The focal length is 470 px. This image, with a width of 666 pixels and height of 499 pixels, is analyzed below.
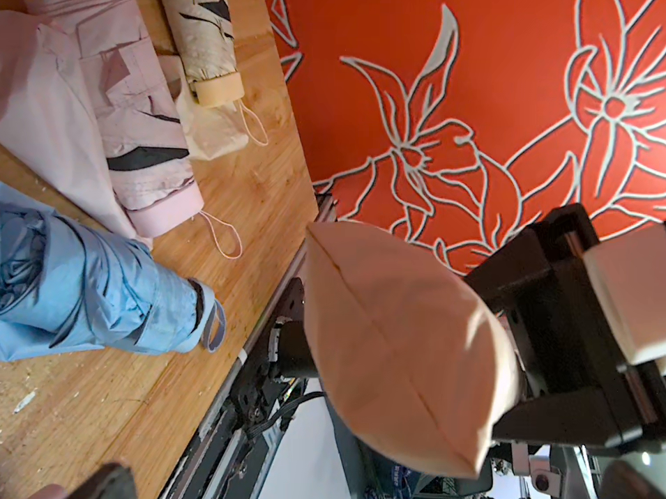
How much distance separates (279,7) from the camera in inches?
27.23

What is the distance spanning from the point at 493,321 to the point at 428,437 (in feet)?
0.108

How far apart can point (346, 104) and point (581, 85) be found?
348mm

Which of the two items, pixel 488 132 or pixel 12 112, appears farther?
pixel 488 132

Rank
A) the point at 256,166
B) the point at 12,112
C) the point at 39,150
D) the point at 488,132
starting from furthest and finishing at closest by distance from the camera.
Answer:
the point at 488,132 → the point at 256,166 → the point at 39,150 → the point at 12,112

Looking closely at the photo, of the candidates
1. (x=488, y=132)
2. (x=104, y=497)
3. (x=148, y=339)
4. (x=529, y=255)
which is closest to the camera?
(x=104, y=497)

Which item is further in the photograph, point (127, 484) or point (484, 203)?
point (484, 203)

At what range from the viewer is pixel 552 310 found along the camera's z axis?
0.219m

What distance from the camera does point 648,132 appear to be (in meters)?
0.640

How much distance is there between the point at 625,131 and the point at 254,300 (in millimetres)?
567

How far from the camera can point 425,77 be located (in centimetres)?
68.6

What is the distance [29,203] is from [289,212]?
1.284 ft

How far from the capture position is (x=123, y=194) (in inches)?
13.21

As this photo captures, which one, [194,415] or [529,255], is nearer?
[529,255]

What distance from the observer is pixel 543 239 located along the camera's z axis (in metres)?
0.222

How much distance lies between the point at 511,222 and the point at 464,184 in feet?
0.335

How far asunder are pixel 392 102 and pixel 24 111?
0.547 metres

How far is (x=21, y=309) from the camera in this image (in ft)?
0.801

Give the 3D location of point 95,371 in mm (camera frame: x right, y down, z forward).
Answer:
(-157, 75, 332)

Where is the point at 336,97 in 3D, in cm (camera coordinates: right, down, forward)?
(0.9, -22.9, 73.8)

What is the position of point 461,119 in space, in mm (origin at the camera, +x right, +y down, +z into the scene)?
(201, -190, 703)

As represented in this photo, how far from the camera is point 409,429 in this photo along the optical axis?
12.0 cm

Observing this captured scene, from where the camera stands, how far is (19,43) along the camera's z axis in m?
0.257
